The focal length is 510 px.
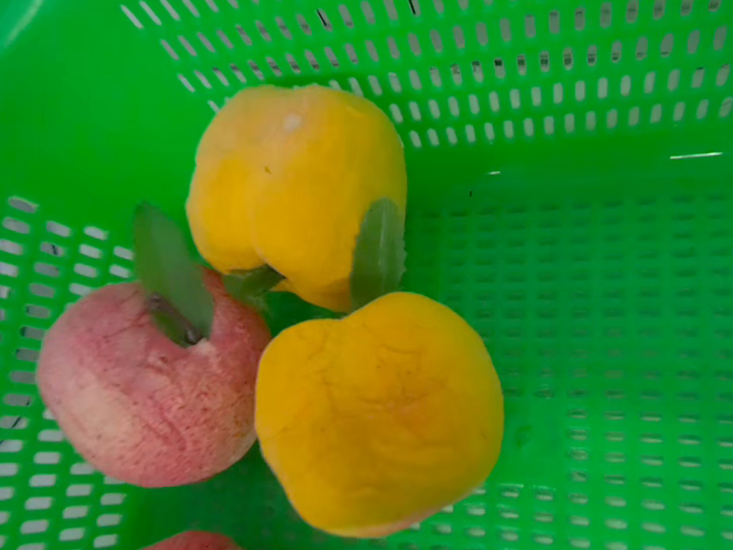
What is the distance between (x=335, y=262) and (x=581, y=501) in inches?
4.33

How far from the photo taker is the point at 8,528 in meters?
0.186

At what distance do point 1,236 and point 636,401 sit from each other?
21.9cm

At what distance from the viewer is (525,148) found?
188mm

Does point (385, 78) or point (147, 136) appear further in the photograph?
point (147, 136)

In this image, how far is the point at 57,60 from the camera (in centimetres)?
19.2

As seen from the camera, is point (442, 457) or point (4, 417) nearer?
point (442, 457)

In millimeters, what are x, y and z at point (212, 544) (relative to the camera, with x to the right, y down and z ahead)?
(-48, 81, 166)

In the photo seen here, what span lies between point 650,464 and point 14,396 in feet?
0.711

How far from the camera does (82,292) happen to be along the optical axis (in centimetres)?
21.4

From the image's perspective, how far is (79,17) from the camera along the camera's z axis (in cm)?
18.4

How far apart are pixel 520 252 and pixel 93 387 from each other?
0.143m

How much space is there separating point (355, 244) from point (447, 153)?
0.059 metres

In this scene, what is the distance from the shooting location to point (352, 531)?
0.127m

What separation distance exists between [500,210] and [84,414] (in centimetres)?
15.0

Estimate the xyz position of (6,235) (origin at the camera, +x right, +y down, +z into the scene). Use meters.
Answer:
(-0.117, -0.010, 0.197)

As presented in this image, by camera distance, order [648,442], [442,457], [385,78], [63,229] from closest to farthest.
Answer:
[442,457]
[648,442]
[385,78]
[63,229]

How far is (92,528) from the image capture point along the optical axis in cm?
20.5

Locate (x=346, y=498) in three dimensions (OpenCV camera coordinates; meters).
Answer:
(-0.004, 0.052, 0.124)

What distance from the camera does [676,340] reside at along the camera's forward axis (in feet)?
0.515

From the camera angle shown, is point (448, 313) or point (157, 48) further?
point (157, 48)

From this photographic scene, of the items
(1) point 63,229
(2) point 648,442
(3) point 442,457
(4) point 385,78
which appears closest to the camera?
(3) point 442,457

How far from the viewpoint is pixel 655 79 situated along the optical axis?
153 mm
